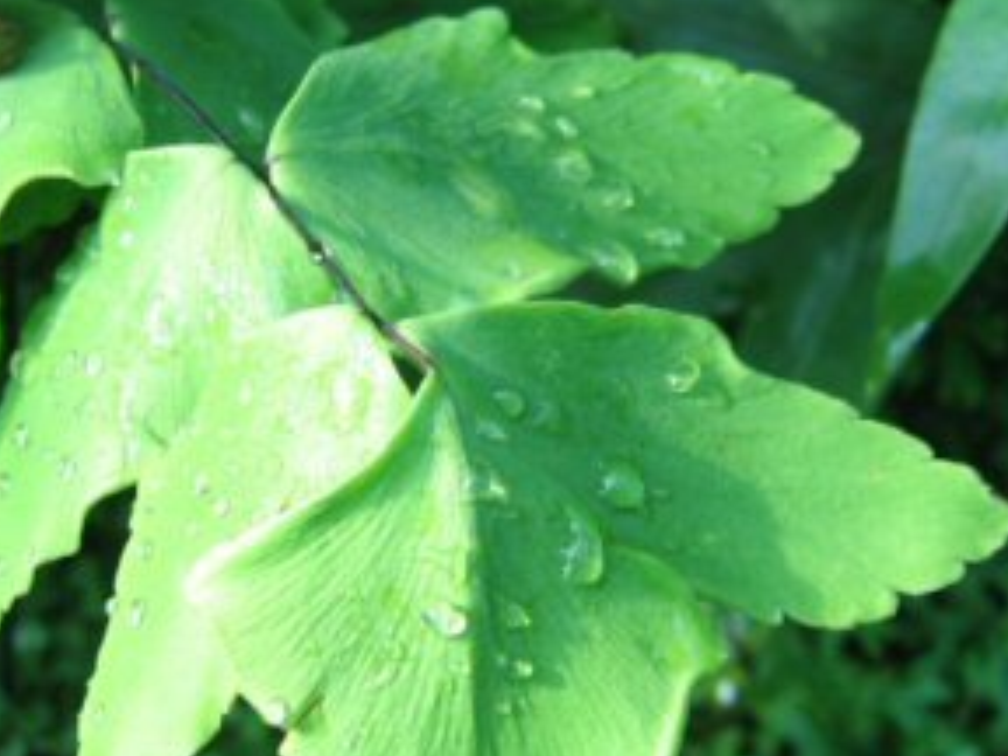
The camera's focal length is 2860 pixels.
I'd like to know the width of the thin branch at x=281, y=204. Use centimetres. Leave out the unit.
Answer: 0.1
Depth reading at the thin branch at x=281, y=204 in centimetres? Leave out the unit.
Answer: 23.2
